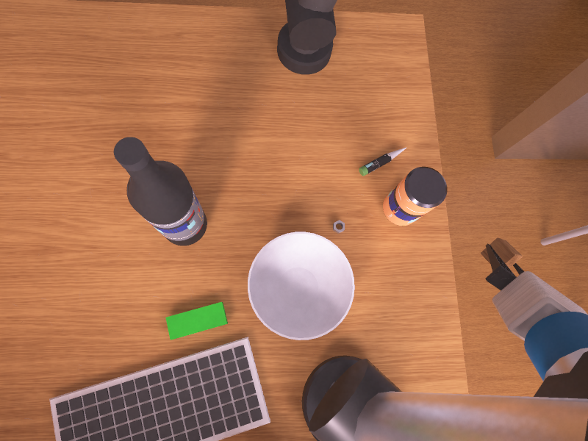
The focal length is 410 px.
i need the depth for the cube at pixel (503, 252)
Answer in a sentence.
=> Measured from the camera, the cube at pixel (503, 252) is 0.536 m away.
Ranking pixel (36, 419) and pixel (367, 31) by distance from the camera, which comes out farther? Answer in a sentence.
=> Ranking pixel (36, 419) and pixel (367, 31) by depth, the farther comes out as pixel (367, 31).
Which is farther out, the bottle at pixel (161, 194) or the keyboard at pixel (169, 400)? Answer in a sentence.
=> Seen from the camera, of the bottle at pixel (161, 194) and the keyboard at pixel (169, 400) the further one is the keyboard.
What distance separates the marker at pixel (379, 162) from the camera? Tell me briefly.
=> The depth of the marker at pixel (379, 162) is 0.731 m.
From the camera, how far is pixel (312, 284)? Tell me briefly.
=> Looking through the camera, pixel (312, 284) is about 0.680 m away.
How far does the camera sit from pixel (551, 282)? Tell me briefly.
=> Pixel (551, 282) is at a depth of 1.703 m.
